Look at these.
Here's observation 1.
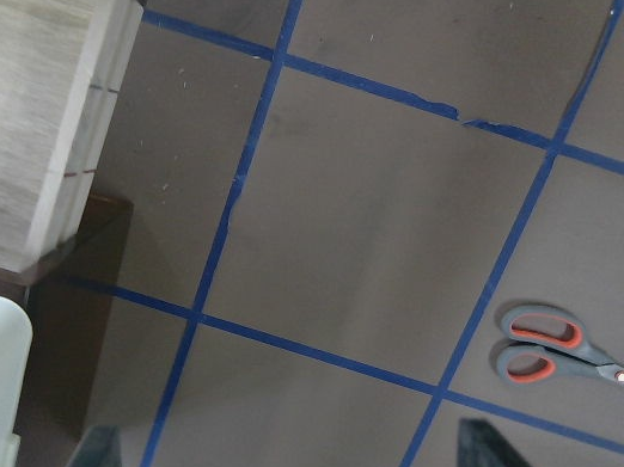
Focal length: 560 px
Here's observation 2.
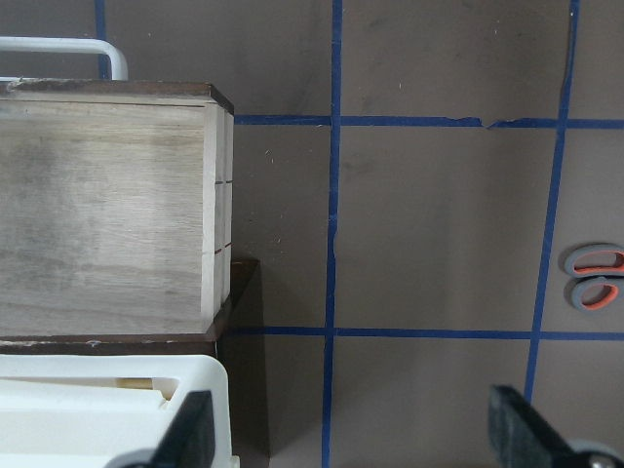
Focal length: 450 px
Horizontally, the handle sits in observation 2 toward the right.
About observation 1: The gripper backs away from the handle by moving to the left.
